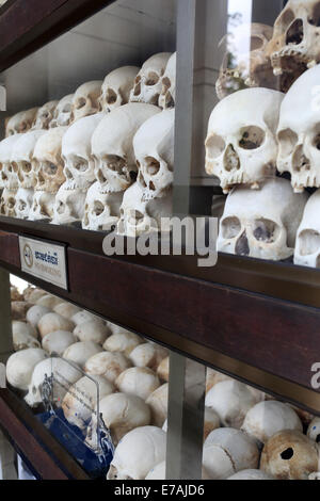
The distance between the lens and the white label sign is 152.6 cm.
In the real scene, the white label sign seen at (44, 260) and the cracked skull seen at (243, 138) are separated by 61.6 cm, point to point.
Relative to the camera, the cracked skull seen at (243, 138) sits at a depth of 112.2 cm.
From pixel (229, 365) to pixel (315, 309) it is 20.2 cm.
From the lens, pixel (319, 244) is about 98.6 cm away.
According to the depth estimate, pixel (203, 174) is 117.5 cm from the camera.
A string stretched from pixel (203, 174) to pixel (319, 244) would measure 28.0 cm.
